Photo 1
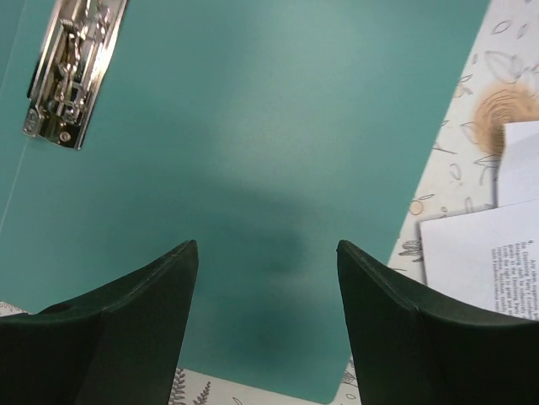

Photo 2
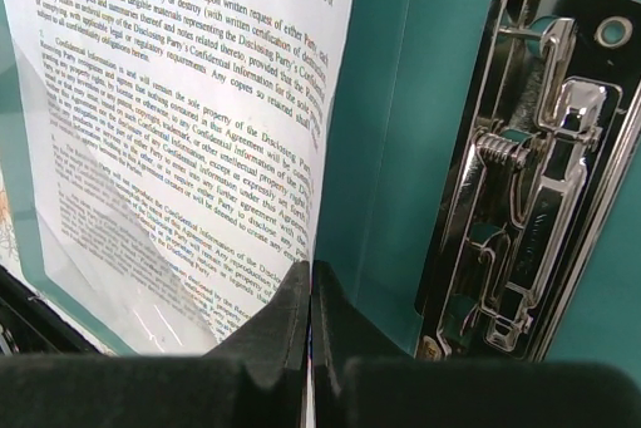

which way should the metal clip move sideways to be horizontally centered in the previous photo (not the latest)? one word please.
Right.
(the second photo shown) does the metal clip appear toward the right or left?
Right.
